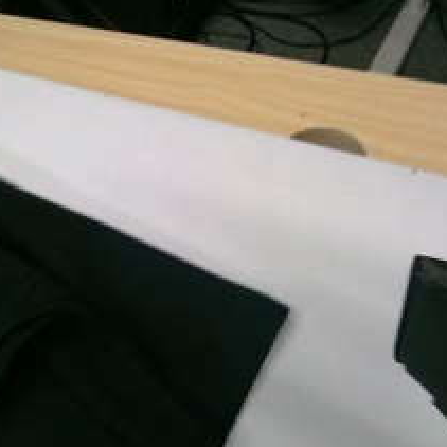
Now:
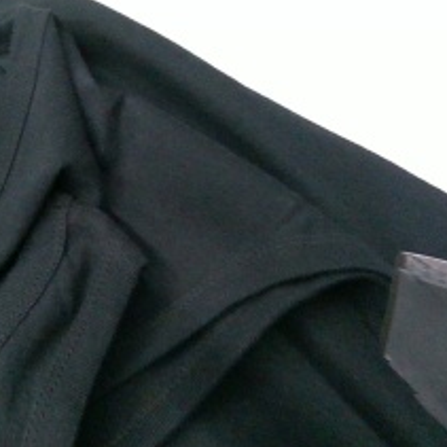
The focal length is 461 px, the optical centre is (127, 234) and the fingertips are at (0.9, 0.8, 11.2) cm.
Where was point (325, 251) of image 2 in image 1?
[41, 302]
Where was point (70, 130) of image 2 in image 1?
out of view
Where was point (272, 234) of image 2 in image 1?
[12, 296]
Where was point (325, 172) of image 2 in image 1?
[59, 244]
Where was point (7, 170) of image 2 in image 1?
out of view
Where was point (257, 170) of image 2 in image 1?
[4, 250]
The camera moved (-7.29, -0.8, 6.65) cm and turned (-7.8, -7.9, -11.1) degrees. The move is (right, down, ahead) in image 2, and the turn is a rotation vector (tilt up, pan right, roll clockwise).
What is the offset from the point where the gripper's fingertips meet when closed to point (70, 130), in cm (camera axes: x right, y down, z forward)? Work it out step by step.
In image 1: out of view, so can't triangulate
Depth by eye ≈ 18.0 cm
Right of the camera = (x − centre x) × depth / focal length = (70 − 127) × 18.0 / 461 = -2.2 cm
Down from the camera = (y − centre y) × depth / focal length = (130 − 234) × 18.0 / 461 = -4.1 cm
Offset = (right, down, depth) − fingertips = (-2.2, -4.1, 18.0) − (0.9, 0.8, 11.2) = (-3.1, -4.9, 6.8) cm
Between the fingers? no
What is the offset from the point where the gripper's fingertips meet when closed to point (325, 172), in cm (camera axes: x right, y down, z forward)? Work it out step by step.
In image 1: (59, 244)
Lens distortion: small
Without the rotation = (59, 244) rotated by (7.8, 7.9, 11.1) degrees = (128, 174)
Shift in x = 128 − 325 = -197 px
Pixels from centre = 128 − 127 = 1 px
Depth = (focal length × move right − pixels from centre × move ahead) / shift = (461 × (-7.29) − 1 × 6.65) / (-197) = (-3360.69 − 6.65) / (-197) = -3367.34 / (-197) = 17.1 cm
Right of the camera = (x − centre x) × depth / focal length = (325 − 127) × 17.1 / 461 = 7.3 cm
Down from the camera = (y − centre y) × depth / focal length = (172 − 234) × 17.1 / 461 = -2.3 cm
Offset = (right, down, depth) − fingertips = (7.3, -2.3, 17.1) − (0.9, 0.8, 11.2) = (6.4, -3.1, 5.9) cm
Between the fingers? no
